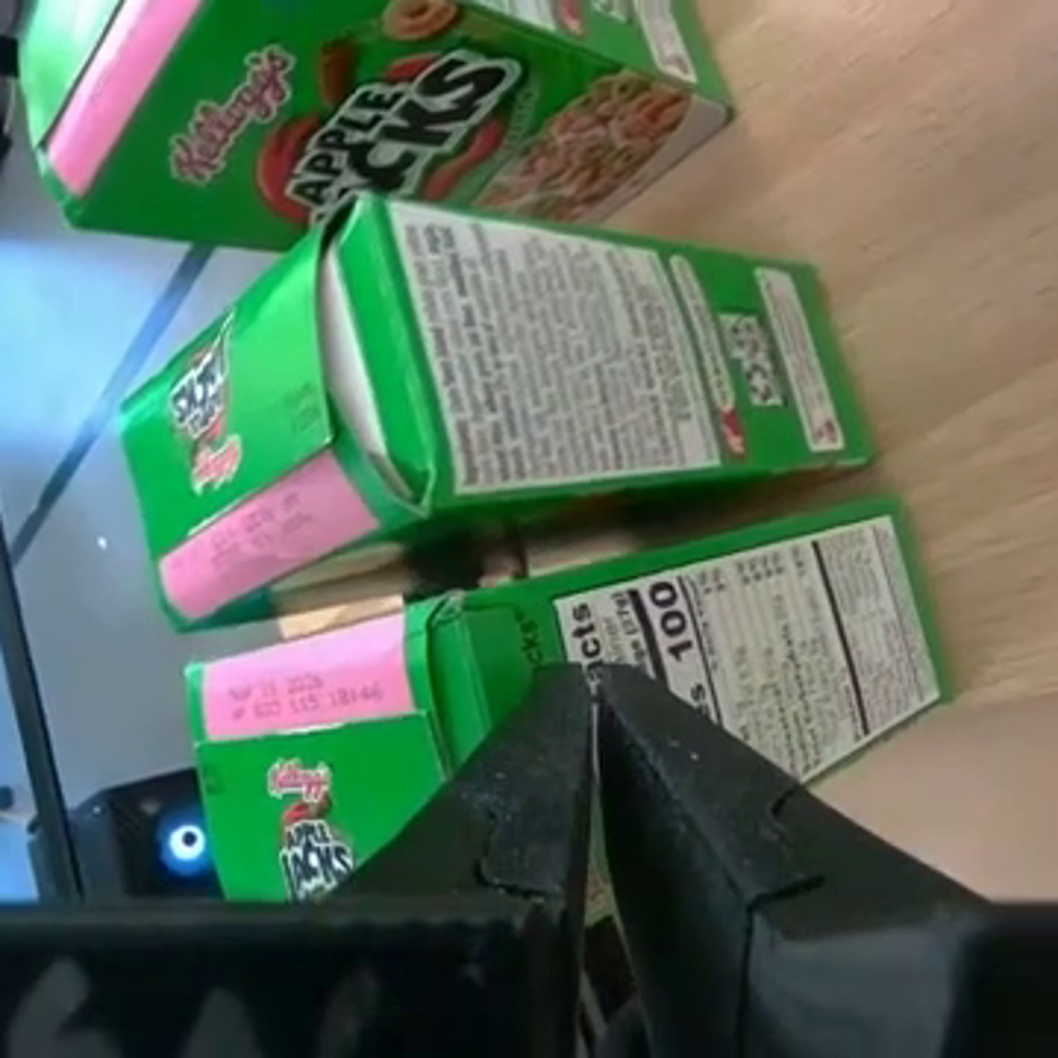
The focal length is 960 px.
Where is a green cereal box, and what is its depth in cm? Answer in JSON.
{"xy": [224, 113], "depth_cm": 15.3}
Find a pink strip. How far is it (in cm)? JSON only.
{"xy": [304, 515], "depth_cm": 12.1}
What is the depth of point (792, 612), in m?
0.157
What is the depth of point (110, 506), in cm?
240.6
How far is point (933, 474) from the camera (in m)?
0.186
